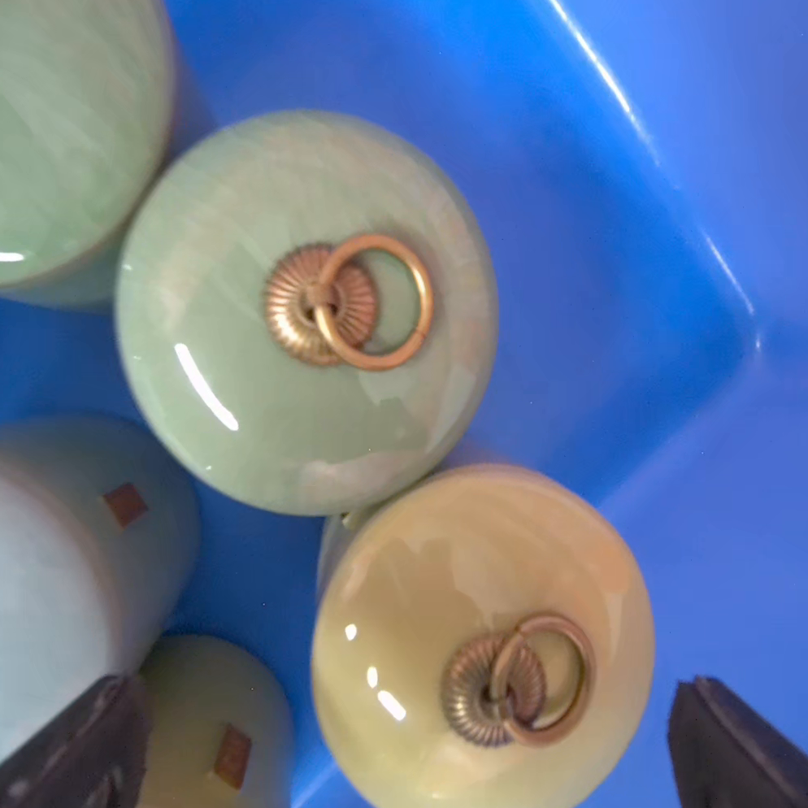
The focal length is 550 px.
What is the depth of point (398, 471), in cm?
11.7
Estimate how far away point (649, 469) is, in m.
0.213
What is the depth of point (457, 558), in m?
0.115
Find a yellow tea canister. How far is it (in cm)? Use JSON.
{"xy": [452, 588], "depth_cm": 11.4}
